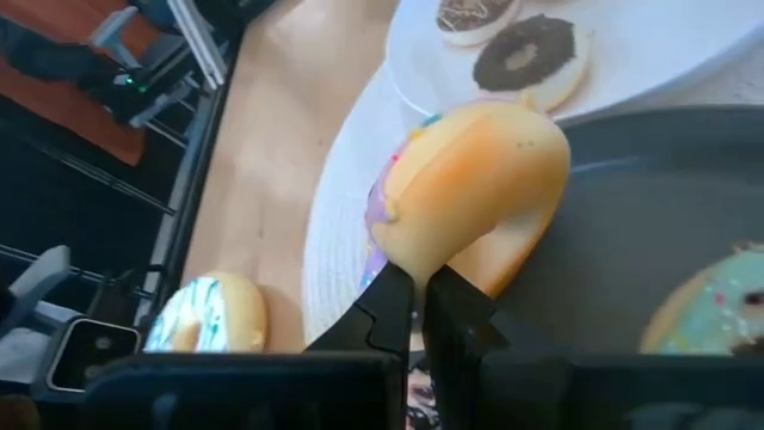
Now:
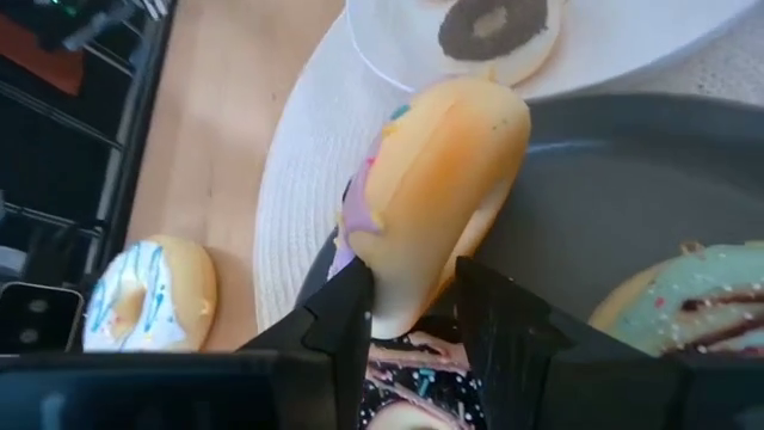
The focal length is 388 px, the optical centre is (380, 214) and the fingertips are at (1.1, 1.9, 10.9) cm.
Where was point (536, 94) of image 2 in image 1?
[568, 115]
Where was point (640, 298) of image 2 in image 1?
[699, 296]
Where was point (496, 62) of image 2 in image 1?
[528, 90]
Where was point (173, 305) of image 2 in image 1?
[227, 334]
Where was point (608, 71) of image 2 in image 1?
[638, 86]
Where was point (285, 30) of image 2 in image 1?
[328, 93]
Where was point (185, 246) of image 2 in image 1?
[239, 281]
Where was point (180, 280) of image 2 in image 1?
[234, 311]
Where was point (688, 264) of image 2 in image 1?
[745, 260]
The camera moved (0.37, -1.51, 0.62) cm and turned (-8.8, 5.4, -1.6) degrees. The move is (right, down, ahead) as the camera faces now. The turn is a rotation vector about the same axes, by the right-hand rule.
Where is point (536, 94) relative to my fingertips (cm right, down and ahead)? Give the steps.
Same point in image 1: (568, 115)
Lens distortion: small
Without the rotation = (568, 115) rotated by (8.8, -5.4, 1.6) degrees = (536, 59)
Parallax in y = 59 - 94 = -35 px
Pixels from centre = 59 - 214 = -155 px
Depth = (focal length · move down - pixels from centre · move ahead) / parallax = (388 · (-1.51) - (-155) · 0.62) / (-35) = (-585.88 - (-96.1)) / (-35) = -489.78 / (-35) = 14.0 cm
Right of the camera = (x - centre x) · depth / focal length = (536 - 380) · 14.0 / 388 = 5.6 cm
Down from the camera = (y - centre y) · depth / focal length = (94 - 214) · 14.0 / 388 = -4.3 cm
From the fingertips = (right, down, depth) - fingertips = (5.6, -4.3, 14.0) - (1.1, 1.9, 10.9) = (4.5, -6.2, 3.1) cm
Would the fingertips close on that exact spot? no
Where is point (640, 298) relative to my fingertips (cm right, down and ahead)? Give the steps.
Same point in image 1: (699, 296)
Lens distortion: small
Without the rotation = (699, 296) rotated by (8.8, -5.4, 1.6) degrees = (635, 239)
Parallax in y = 239 - 298 = -59 px
Pixels from centre = 239 - 214 = 25 px
Depth = (focal length · move down - pixels from centre · move ahead) / parallax = (388 · (-1.51) - 25 · 0.62) / (-59) = (-585.88 - 15.5) / (-59) = -601.38 / (-59) = 10.2 cm
Right of the camera = (x - centre x) · depth / focal length = (640 - 380) · 10.2 / 388 = 6.8 cm
Down from the camera = (y - centre y) · depth / focal length = (298 - 214) · 10.2 / 388 = 2.2 cm
From the fingertips = (right, down, depth) - fingertips = (6.8, 2.2, 10.2) - (1.1, 1.9, 10.9) = (5.7, 0.3, -0.7) cm
Would the fingertips close on that exact spot? no
